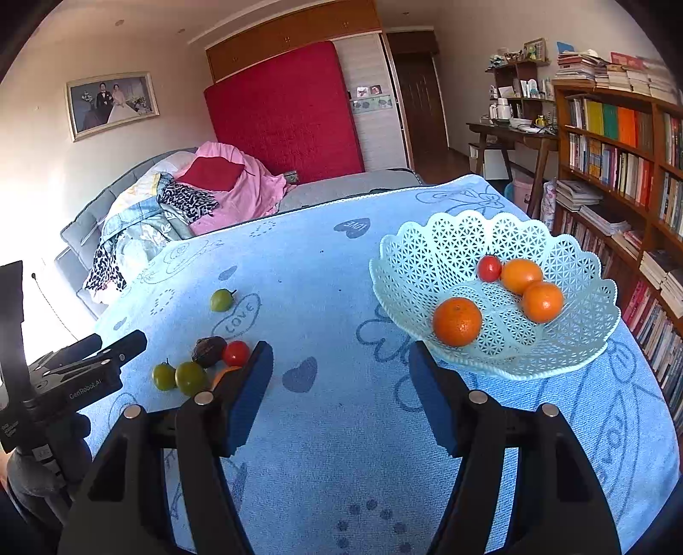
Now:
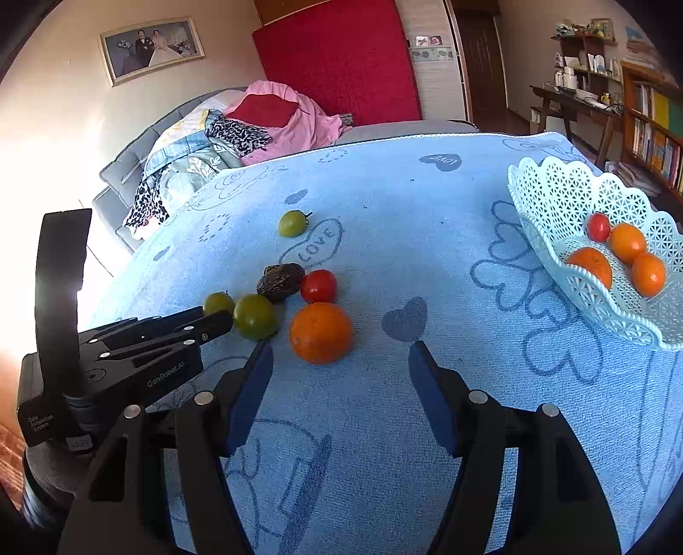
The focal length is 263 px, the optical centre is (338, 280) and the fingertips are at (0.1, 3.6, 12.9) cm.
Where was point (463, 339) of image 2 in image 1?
[344, 388]
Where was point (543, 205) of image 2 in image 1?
[428, 262]
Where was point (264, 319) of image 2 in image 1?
[198, 380]
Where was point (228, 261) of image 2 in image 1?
[173, 333]
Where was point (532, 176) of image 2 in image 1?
[416, 237]
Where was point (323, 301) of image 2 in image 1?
[238, 365]
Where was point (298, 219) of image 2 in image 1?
[224, 296]
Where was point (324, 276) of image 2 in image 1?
[239, 346]
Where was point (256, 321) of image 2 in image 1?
[192, 382]
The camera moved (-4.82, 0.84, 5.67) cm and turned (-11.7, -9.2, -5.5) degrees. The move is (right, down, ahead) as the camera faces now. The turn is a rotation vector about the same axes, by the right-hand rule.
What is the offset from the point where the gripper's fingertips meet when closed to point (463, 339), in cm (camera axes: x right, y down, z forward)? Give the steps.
In image 1: (344, 388)
Lens distortion: too large to triangulate
Depth by eye ≈ 14.8 cm
Right of the camera ≈ 7.8 cm
Down from the camera ≈ 3.7 cm
Offset = (right, down, depth) − fingertips = (7.8, 3.7, 14.8) − (0.1, 3.6, 12.9) = (7.7, 0.1, 1.9) cm
Between the fingers? no
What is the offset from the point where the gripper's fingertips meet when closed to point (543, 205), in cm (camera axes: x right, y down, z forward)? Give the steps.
In image 1: (428, 262)
Lens distortion: too large to triangulate
Depth by eye ≈ 17.4 cm
Right of the camera ≈ 18.2 cm
Down from the camera ≈ -6.6 cm
Offset = (right, down, depth) − fingertips = (18.2, -6.6, 17.4) − (0.1, 3.6, 12.9) = (18.1, -10.2, 4.5) cm
Between the fingers? no
